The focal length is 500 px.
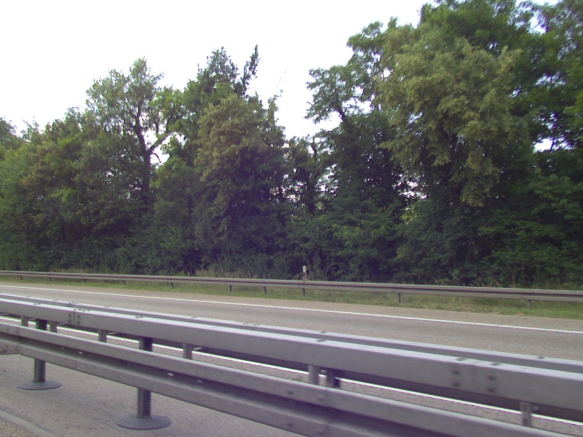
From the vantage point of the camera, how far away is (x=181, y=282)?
24012mm

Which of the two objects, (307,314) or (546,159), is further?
(546,159)

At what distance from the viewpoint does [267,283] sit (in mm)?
20831

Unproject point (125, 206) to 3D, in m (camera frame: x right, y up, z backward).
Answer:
(-10.84, 0.80, -31.66)

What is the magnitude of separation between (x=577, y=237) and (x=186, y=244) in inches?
722

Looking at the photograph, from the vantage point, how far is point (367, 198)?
905 inches

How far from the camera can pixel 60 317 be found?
8.81m

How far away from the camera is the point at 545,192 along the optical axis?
17631mm

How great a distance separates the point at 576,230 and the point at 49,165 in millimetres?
31549

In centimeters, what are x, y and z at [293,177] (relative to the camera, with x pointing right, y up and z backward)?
(9, 214, -2730)

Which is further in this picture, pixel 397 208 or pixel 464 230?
pixel 397 208

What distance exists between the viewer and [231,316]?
15.1 metres

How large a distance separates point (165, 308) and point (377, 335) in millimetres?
8454

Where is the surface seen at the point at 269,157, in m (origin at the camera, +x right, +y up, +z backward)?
(-1.15, 2.95, -25.02)

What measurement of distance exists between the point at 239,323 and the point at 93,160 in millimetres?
21152

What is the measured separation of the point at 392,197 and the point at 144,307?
12670 mm

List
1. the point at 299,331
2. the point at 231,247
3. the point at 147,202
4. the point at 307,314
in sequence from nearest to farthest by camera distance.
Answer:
the point at 299,331
the point at 307,314
the point at 231,247
the point at 147,202

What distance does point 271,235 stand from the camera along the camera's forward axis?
24.4 m

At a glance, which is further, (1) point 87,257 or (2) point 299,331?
(1) point 87,257

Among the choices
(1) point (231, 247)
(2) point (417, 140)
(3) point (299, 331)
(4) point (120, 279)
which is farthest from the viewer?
(4) point (120, 279)

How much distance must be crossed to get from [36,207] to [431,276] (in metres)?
27.5

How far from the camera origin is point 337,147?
75.5 feet

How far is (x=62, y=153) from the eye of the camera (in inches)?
1326
